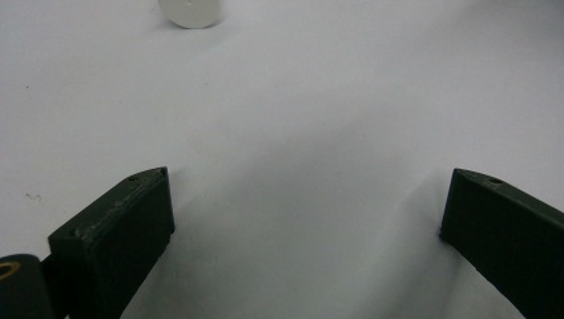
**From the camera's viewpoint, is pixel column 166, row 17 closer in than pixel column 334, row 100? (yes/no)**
No.

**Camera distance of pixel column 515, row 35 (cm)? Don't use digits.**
Fourteen centimetres.

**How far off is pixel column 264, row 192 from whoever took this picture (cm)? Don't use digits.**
Eleven centimetres.

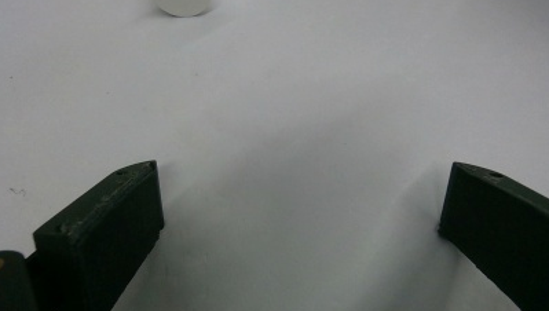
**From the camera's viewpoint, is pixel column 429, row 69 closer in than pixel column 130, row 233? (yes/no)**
No.

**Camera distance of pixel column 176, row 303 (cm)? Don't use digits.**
Nine centimetres.

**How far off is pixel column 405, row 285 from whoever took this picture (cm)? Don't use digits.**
Nine centimetres.

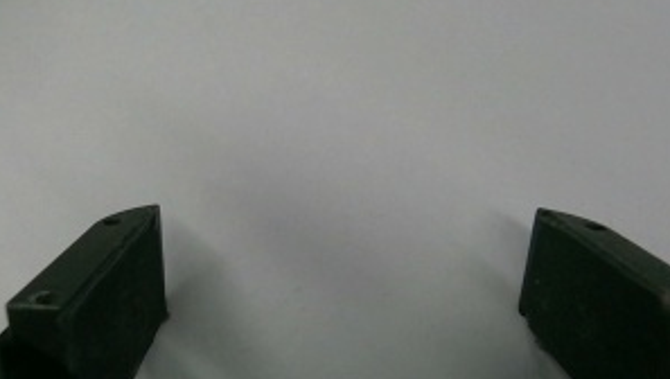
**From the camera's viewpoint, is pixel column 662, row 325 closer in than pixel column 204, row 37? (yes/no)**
Yes.

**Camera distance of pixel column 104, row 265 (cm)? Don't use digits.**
Six centimetres.

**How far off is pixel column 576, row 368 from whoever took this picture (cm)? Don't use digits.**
Eight centimetres.

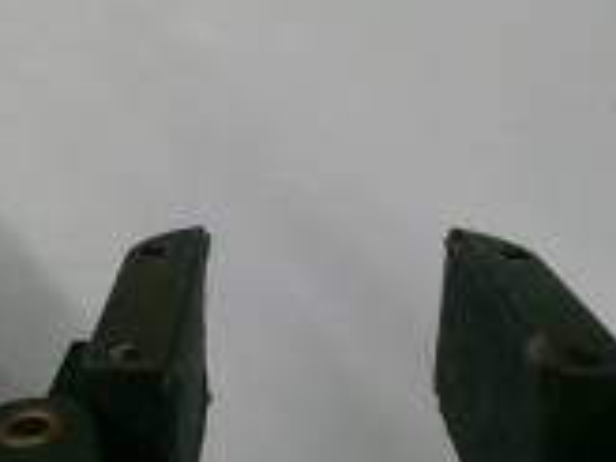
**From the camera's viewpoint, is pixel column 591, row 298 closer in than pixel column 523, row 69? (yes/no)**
Yes.

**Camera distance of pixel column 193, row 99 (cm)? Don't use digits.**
Twenty-five centimetres.

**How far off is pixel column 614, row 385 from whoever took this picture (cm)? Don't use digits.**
Seven centimetres.

